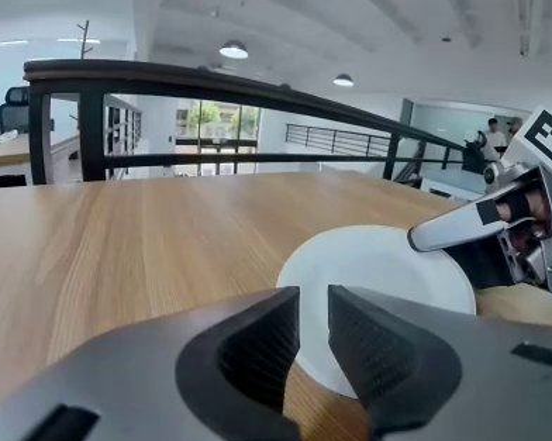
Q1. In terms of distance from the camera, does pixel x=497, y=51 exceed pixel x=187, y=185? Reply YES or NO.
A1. YES

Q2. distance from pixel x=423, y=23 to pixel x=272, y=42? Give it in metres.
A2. 4.32 meters

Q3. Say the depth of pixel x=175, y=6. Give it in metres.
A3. 3.41 meters

